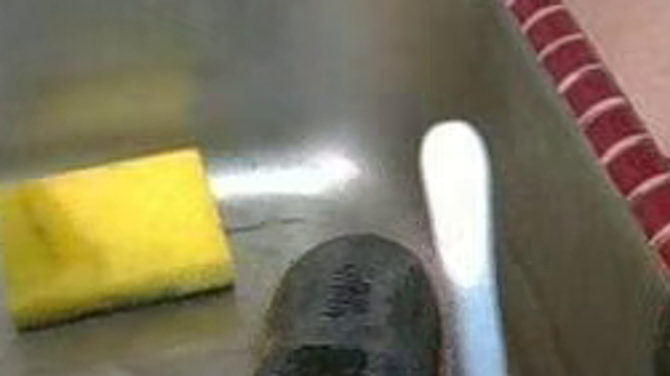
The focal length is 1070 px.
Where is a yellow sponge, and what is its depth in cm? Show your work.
Position in the image: (124, 233)
Endpoints: (1, 260), (217, 214)
Span in the image = √((217 − 1)² + (260 − 214)²) = 221 px
True span ≈ 9.2 cm
Depth = focal length × true span ÷ span in the image = 1070 × 9.2 ÷ 221 = 44.5 cm
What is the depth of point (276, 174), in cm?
51.2
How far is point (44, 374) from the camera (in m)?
0.44
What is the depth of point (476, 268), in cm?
9.6
